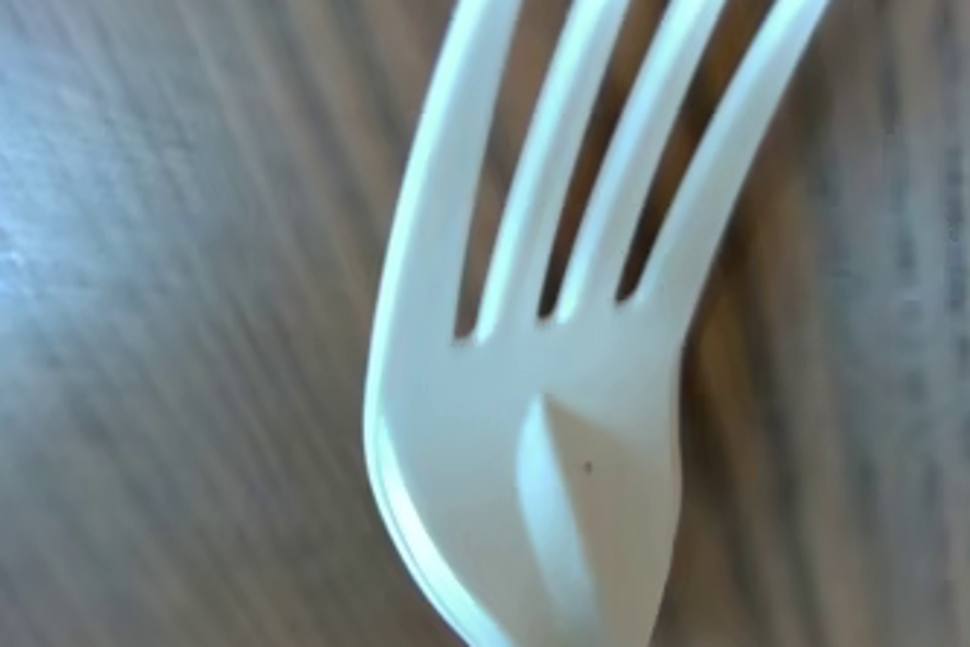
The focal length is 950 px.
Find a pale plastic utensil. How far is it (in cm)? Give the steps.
Pixel: (522, 453)
Endpoints: (371, 362), (678, 442)
Size in the image = √((678 − 371)² + (442 − 362)²) = 317 px
Actual size ≈ 2.7 cm
Depth = focal length × actual size / size in the image = 950 × 2.7 / 317 = 8.1 cm
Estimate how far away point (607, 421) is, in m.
0.082
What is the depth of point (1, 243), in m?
0.076
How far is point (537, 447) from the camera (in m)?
0.081
